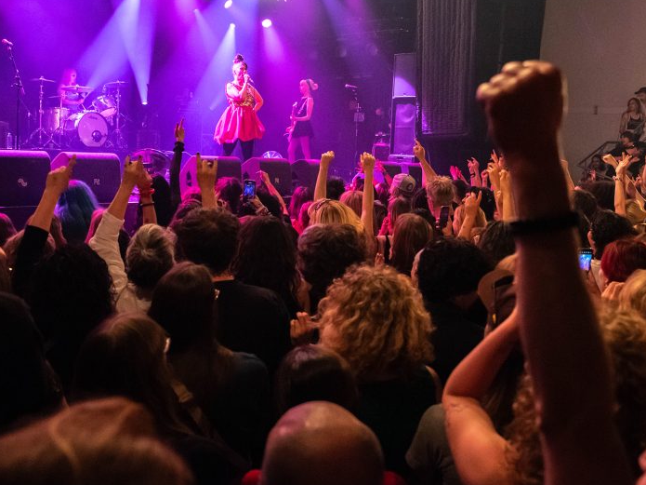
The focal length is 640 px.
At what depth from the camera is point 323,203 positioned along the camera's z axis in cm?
351

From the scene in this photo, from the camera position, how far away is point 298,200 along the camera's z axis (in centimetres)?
525

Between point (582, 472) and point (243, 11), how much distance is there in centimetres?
1454

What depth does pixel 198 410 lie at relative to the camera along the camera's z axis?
1729 mm

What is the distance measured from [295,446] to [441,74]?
10.5 m

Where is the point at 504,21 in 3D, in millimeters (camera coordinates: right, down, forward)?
(3414, -4150, 11860)

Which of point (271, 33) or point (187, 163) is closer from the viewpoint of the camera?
point (187, 163)

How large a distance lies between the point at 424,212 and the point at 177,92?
35.8ft

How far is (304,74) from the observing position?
14993 mm

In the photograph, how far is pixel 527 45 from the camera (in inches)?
500

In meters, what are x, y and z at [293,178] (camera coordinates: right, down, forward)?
(-0.45, -0.97, 9.56)

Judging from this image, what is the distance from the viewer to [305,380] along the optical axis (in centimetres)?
157

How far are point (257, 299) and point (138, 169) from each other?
974 millimetres

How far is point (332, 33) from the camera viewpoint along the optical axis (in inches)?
571

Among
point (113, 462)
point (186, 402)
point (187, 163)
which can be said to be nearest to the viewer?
point (113, 462)

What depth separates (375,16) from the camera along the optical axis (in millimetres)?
13614

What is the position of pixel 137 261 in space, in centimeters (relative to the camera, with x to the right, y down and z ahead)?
(-71, 7, 245)

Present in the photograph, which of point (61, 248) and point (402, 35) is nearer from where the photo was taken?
point (61, 248)

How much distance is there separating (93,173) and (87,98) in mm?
5148

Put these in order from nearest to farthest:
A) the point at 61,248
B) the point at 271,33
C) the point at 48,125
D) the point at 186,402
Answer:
1. the point at 186,402
2. the point at 61,248
3. the point at 48,125
4. the point at 271,33

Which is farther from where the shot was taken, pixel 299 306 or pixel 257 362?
pixel 299 306

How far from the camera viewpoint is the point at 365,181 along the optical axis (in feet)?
12.6

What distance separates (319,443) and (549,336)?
54cm
